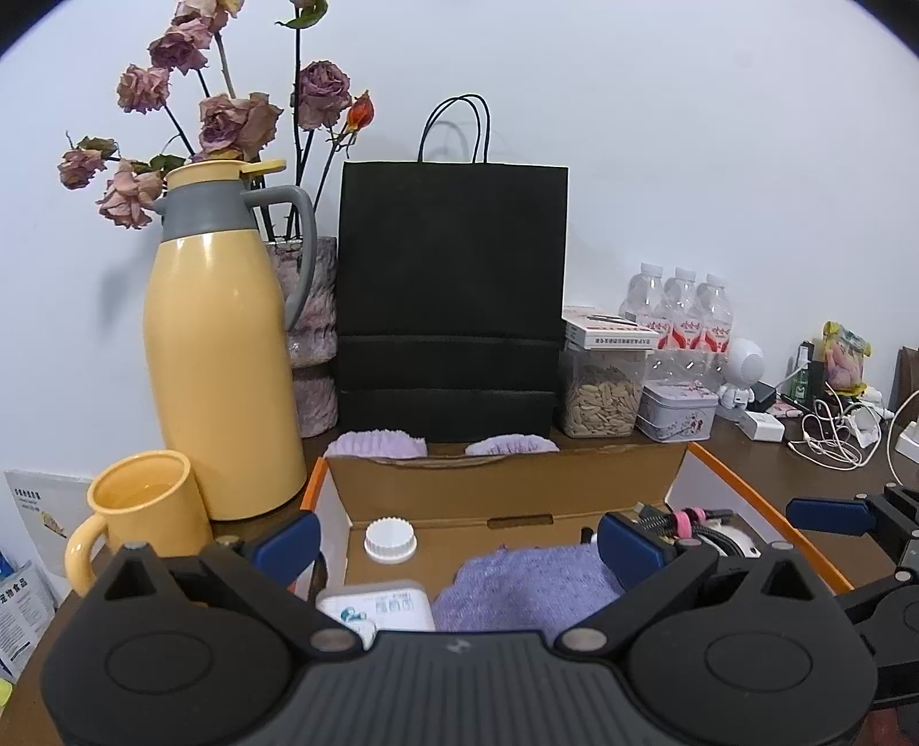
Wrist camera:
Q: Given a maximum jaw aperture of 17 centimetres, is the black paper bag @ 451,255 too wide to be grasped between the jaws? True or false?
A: True.
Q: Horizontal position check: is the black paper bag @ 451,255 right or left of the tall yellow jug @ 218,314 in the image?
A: right
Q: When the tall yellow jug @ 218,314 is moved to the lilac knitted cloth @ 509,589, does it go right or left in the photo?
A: right
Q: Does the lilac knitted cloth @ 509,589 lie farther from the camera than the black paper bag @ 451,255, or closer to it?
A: closer
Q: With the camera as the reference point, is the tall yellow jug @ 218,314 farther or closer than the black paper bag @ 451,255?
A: closer
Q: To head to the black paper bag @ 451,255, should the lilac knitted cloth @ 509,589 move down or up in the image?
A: up
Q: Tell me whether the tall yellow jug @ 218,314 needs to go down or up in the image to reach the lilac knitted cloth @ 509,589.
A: down
